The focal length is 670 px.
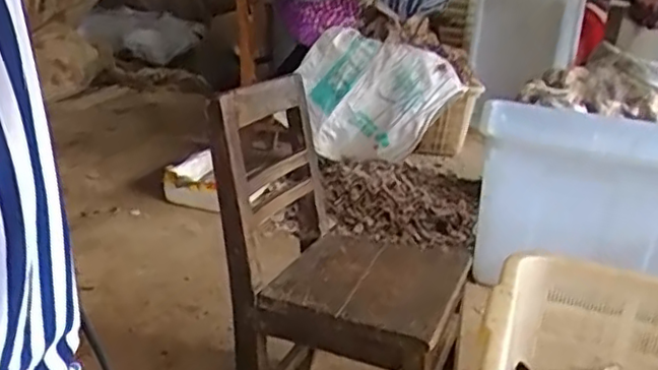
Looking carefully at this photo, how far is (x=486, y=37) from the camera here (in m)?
2.63

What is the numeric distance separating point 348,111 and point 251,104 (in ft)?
3.46

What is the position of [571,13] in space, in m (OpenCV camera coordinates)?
(0.987, -0.698, 2.727)

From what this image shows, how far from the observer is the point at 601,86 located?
2.37 metres

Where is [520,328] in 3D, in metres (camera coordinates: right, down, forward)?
(0.287, 0.215, 1.003)

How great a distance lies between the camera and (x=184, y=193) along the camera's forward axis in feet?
5.69

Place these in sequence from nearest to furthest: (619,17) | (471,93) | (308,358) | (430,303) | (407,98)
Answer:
(430,303), (308,358), (407,98), (471,93), (619,17)

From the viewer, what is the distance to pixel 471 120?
2.33 metres

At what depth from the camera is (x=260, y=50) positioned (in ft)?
7.16

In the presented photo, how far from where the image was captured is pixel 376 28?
6.435 feet

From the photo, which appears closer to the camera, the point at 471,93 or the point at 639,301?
the point at 639,301

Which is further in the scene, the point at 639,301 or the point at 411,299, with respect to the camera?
the point at 639,301

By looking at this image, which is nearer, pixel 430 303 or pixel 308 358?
pixel 430 303

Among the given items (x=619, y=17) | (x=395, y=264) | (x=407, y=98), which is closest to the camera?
(x=395, y=264)

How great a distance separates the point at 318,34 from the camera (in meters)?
1.95

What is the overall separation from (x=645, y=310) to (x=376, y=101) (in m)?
1.08

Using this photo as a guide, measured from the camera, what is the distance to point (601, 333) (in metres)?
1.01

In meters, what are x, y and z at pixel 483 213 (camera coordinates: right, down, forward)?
(0.329, 0.062, 1.422)

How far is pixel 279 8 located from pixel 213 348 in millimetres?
1218

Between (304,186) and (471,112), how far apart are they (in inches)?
53.90

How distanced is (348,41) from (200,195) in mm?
631

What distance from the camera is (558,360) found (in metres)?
1.02

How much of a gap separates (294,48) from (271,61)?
142 mm
